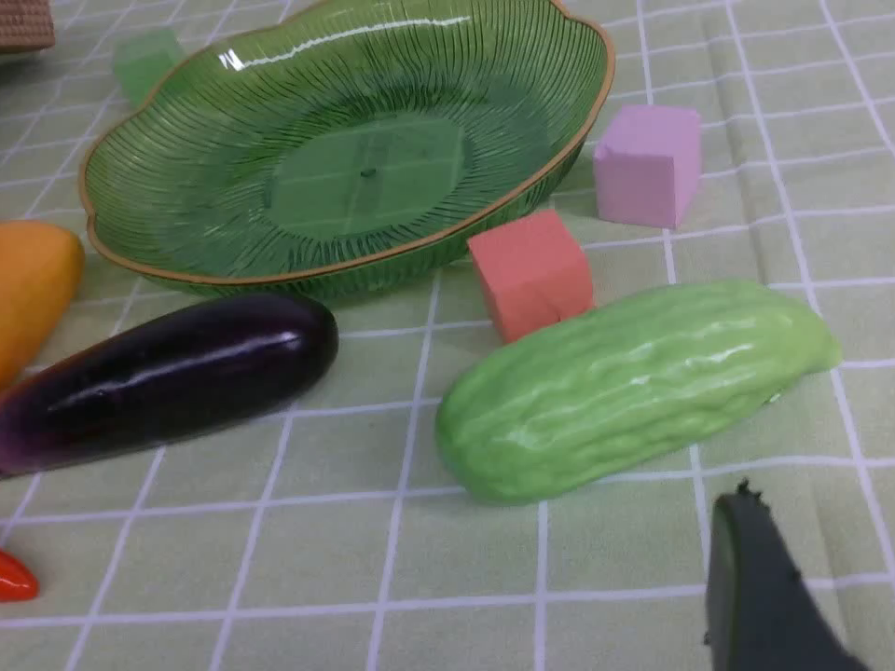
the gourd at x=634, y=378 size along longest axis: 11.8 cm.
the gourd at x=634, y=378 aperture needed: 4.7 cm.
